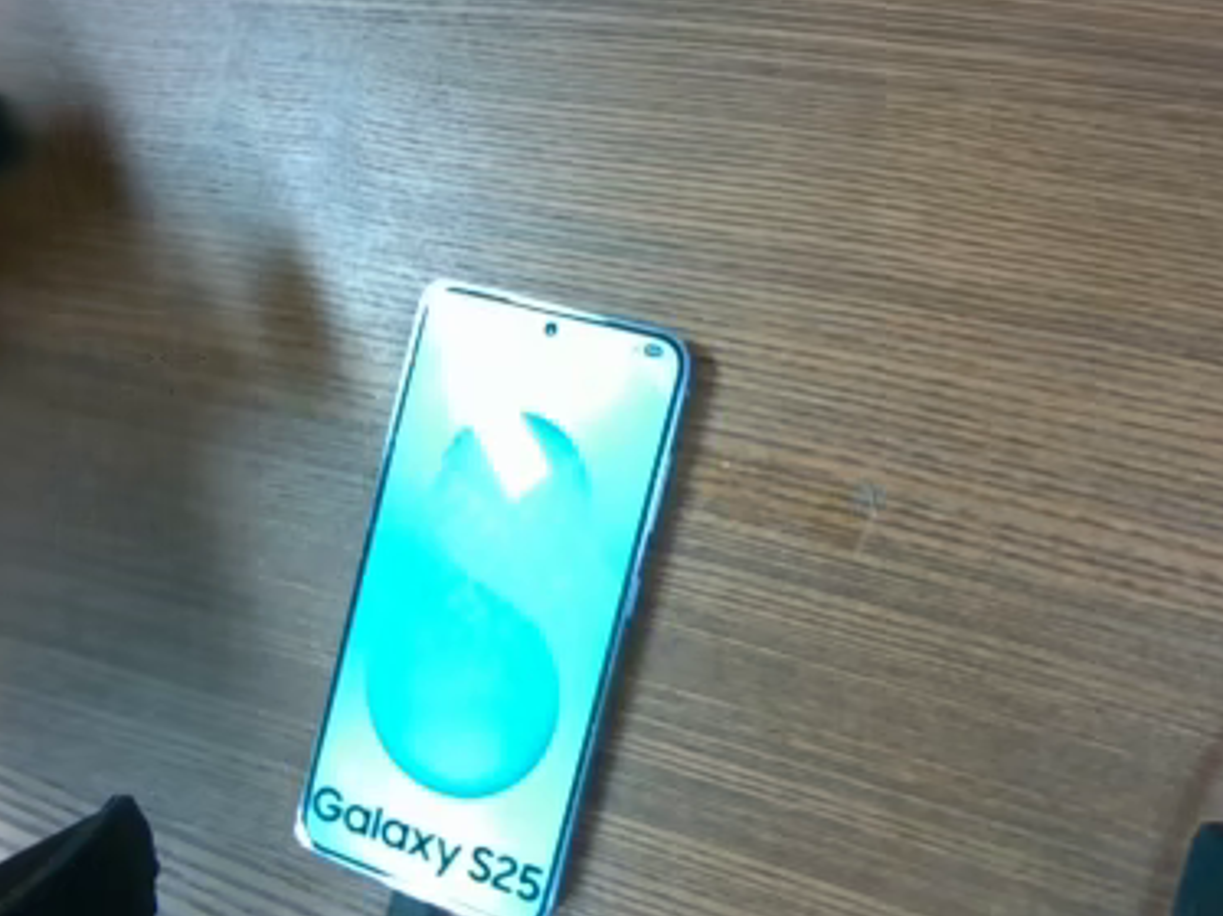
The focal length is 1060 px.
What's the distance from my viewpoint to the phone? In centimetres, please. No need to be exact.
25 cm
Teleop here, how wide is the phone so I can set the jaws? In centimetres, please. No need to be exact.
7 cm
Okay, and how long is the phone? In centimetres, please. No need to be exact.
15 cm
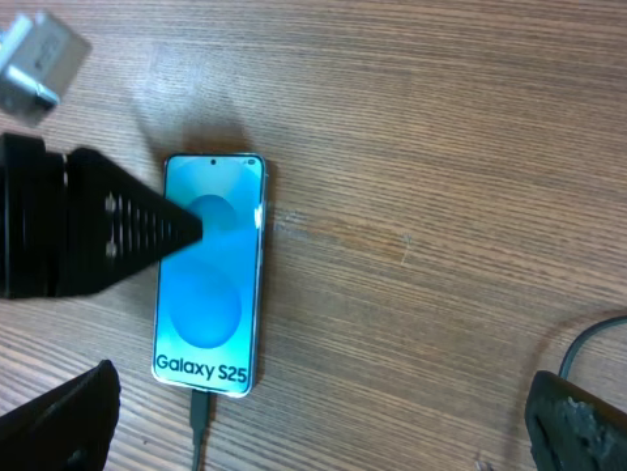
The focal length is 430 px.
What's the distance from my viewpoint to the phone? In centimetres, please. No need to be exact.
26 cm
